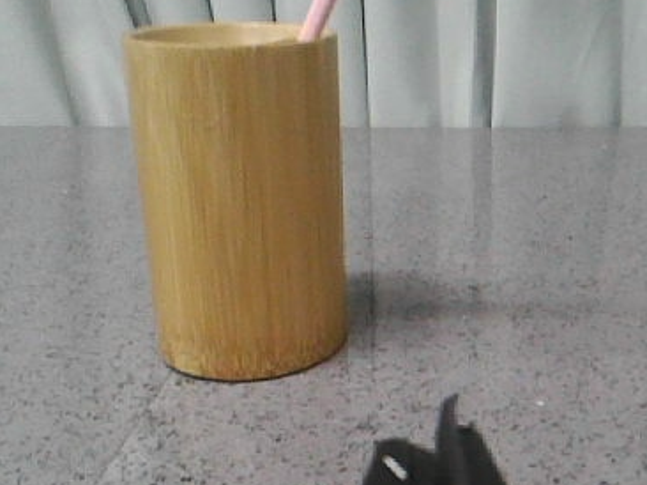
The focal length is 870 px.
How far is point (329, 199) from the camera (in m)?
0.345
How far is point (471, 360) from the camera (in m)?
0.361
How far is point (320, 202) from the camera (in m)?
0.340
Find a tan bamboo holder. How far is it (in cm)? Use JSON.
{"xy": [234, 101], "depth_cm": 30.8}
